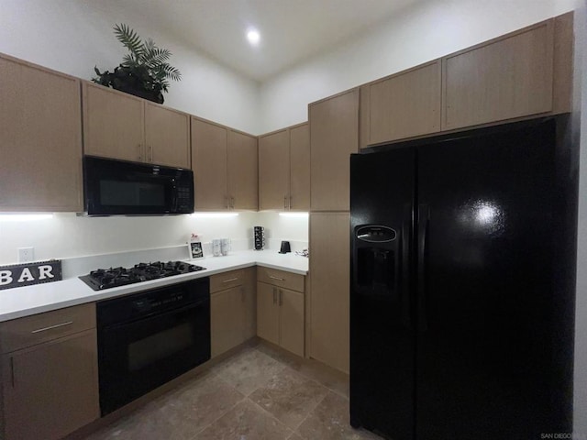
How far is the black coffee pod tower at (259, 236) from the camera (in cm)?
317.0
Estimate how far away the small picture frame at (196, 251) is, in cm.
261.7
